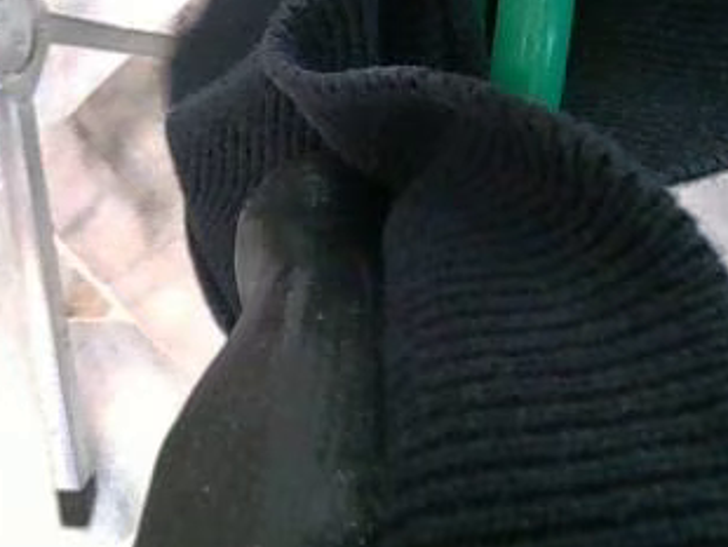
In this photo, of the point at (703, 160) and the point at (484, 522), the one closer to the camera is the point at (484, 522).
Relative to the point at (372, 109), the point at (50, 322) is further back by 56.9 cm.
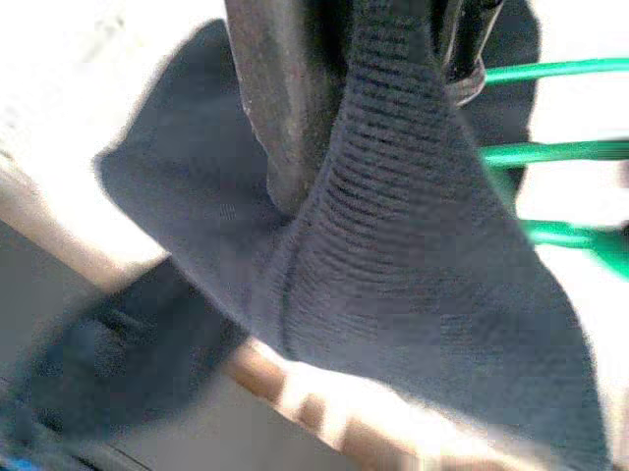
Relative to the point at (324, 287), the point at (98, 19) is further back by 78.0 cm.
